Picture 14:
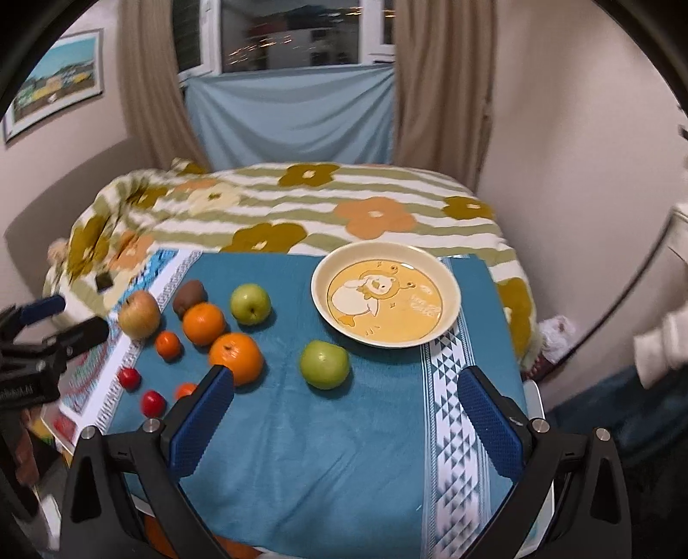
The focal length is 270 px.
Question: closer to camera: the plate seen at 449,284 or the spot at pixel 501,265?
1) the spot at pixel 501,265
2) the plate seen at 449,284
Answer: 2

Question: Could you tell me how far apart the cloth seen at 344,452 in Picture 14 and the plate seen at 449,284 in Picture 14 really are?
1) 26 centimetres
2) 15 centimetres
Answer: 1

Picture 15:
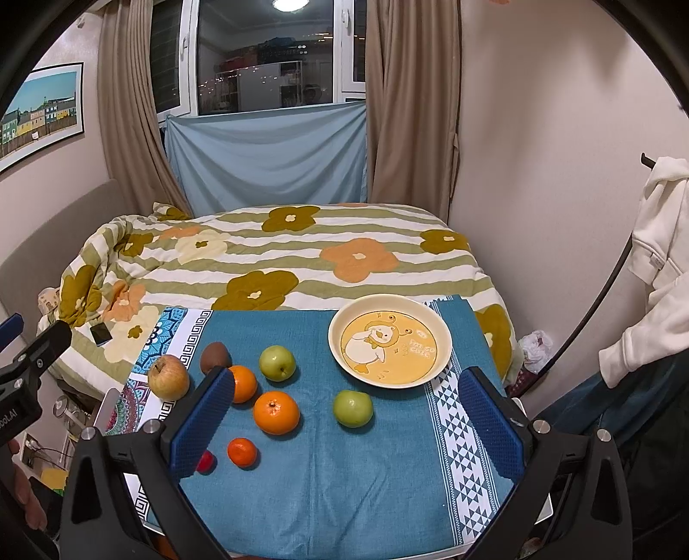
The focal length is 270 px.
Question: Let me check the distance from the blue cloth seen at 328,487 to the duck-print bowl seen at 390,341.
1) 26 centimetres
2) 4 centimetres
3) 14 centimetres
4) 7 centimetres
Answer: 1

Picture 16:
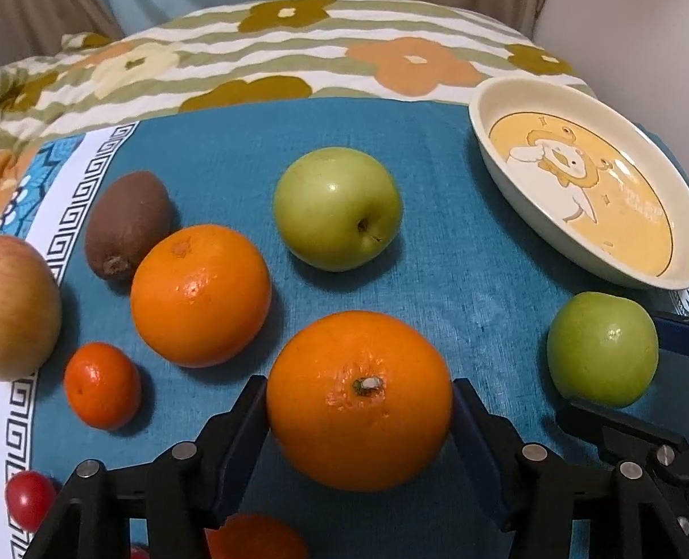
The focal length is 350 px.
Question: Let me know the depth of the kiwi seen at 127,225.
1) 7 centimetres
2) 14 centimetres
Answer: 2

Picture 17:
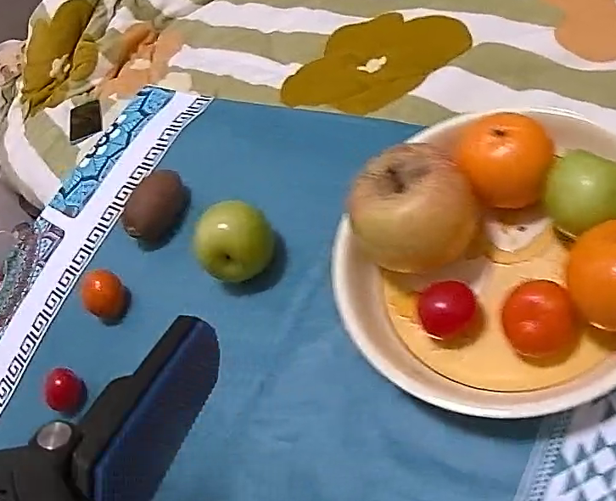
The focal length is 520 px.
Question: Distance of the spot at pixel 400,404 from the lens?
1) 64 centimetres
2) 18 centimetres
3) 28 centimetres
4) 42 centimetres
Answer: 3

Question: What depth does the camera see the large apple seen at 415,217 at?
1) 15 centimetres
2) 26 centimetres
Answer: 2

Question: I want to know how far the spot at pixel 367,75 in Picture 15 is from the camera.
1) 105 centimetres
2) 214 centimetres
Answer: 1

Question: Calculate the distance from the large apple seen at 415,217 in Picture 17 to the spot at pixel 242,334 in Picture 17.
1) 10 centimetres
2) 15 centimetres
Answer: 2

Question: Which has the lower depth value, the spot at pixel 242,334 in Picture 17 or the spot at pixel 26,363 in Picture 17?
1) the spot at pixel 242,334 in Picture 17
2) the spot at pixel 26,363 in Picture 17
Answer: 1

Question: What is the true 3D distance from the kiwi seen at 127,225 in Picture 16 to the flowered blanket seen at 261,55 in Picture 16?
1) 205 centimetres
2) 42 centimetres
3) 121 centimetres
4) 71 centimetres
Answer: 4

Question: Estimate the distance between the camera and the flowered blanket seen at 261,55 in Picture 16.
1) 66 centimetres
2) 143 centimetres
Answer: 1

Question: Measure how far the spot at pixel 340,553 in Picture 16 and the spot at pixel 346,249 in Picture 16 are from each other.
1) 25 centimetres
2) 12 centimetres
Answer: 2

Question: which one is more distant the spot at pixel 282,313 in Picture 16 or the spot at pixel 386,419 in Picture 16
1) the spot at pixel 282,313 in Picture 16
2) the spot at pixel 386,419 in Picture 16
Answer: 1

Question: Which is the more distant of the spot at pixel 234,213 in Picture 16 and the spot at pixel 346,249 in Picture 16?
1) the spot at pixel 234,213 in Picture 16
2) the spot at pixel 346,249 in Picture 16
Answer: 1

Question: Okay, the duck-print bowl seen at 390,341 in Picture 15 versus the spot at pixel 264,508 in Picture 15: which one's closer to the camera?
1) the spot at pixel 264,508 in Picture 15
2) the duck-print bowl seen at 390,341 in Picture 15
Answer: 1

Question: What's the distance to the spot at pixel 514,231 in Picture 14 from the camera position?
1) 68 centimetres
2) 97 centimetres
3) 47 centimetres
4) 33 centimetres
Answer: 2

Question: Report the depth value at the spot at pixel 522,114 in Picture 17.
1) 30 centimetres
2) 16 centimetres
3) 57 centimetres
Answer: 1

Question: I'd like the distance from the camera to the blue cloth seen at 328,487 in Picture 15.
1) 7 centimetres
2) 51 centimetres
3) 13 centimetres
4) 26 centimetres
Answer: 4

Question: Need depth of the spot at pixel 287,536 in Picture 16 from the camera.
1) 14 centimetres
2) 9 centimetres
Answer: 2

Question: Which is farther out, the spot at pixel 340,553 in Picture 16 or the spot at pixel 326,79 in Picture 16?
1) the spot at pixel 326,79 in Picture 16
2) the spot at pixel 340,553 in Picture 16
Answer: 1

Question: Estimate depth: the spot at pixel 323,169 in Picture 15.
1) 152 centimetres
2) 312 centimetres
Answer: 1

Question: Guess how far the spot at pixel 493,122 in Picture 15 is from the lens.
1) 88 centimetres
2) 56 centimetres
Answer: 1

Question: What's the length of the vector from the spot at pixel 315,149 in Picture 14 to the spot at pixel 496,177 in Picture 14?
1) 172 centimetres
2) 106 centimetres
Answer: 2

